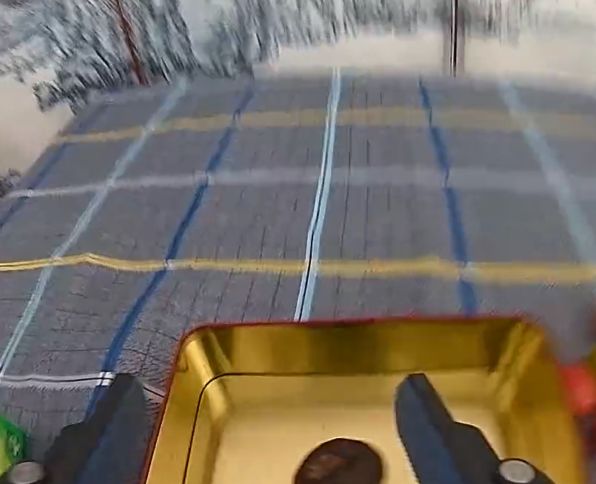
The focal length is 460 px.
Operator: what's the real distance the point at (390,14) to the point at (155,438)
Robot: 64.2 centimeters.
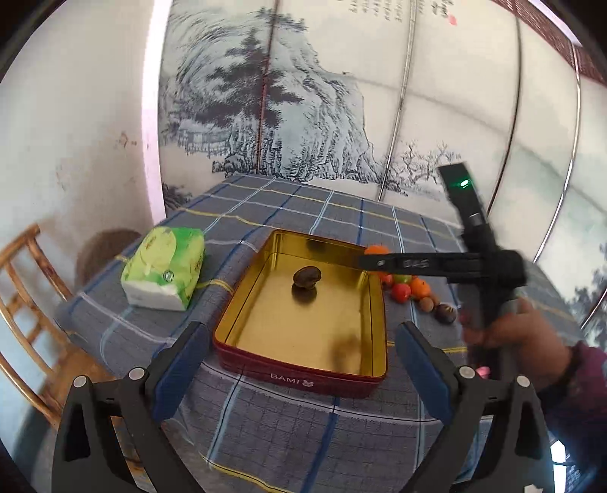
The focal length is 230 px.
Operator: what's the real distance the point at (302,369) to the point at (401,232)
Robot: 49.2 centimeters.
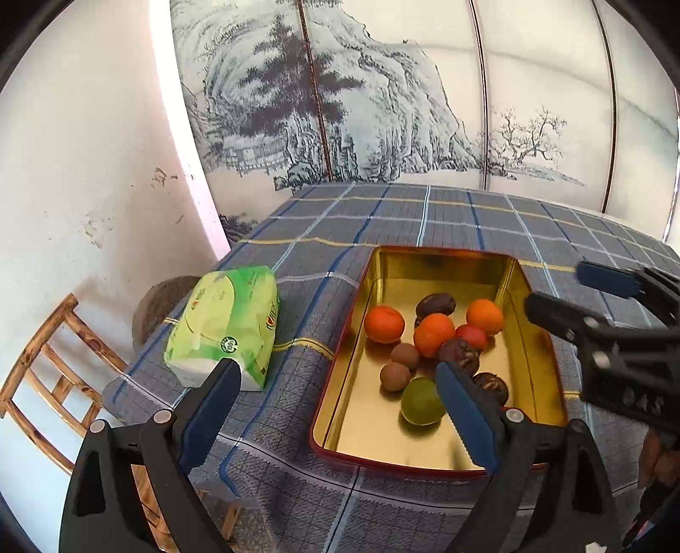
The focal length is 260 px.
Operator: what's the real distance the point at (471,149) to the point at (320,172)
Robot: 48.3 centimeters.
